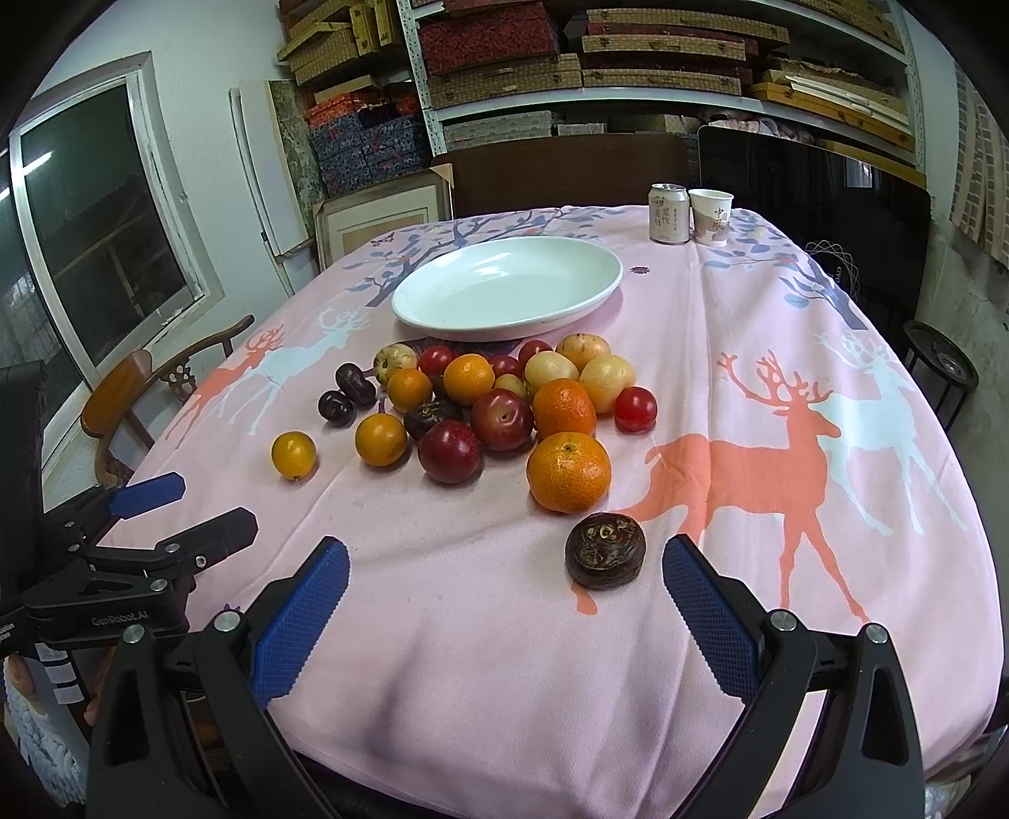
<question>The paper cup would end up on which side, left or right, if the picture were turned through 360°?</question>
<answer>right</answer>
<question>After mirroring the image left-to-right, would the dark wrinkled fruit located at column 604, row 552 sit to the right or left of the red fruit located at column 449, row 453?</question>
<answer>left</answer>
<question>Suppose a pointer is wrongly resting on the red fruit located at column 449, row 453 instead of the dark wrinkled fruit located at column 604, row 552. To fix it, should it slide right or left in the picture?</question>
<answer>right</answer>
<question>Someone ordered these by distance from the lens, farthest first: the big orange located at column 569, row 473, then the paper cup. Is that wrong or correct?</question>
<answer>wrong</answer>
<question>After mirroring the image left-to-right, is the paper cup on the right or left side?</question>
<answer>left</answer>
